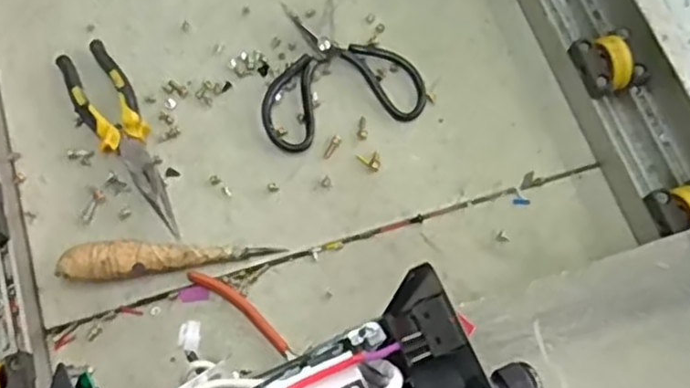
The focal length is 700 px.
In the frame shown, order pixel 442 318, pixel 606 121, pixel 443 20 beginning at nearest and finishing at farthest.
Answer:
pixel 442 318 → pixel 606 121 → pixel 443 20

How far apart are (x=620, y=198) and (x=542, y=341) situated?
0.180 m

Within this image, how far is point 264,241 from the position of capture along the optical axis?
0.598 meters

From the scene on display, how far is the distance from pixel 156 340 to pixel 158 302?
0.106ft

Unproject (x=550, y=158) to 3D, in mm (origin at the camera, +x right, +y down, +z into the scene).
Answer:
(185, -32, 638)

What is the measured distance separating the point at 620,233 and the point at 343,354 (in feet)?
1.126

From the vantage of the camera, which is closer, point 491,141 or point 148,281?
point 148,281

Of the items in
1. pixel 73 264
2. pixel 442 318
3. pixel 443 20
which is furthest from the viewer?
pixel 443 20

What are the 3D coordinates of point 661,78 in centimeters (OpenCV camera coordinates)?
(27.1, -9.9, 61.4)

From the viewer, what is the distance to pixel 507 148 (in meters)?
0.640

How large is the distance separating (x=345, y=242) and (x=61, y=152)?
266mm

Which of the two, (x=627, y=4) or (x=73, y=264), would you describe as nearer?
(x=73, y=264)

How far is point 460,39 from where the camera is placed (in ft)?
2.245

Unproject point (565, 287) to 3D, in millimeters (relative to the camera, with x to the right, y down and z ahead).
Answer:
(162, 69, 522)

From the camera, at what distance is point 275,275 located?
58.8cm

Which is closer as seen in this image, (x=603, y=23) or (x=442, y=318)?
(x=442, y=318)

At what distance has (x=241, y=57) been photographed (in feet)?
2.161

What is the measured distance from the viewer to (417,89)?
654mm

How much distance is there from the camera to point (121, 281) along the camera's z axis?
57.2cm

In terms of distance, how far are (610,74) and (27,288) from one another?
524 mm

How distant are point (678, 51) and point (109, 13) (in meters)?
0.512

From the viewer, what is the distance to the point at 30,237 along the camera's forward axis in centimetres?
59.1

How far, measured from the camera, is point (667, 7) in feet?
1.986
